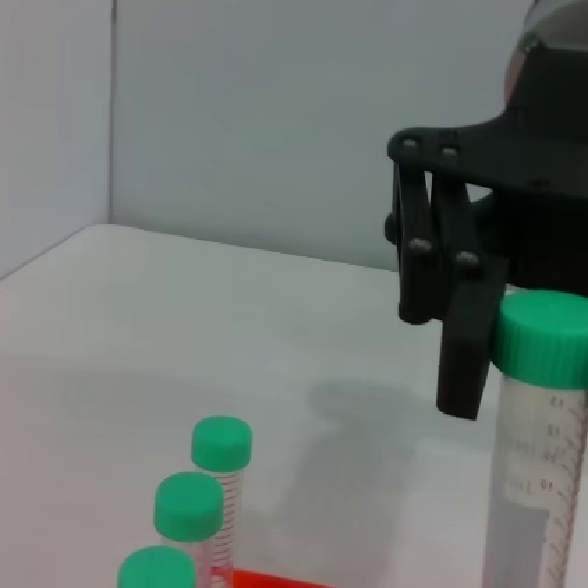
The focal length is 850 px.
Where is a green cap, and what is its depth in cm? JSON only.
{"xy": [190, 496], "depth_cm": 26.0}
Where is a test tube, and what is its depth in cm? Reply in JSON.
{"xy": [559, 382], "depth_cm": 19.8}
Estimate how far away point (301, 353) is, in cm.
63.3
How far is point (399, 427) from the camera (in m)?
0.549
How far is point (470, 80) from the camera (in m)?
0.754
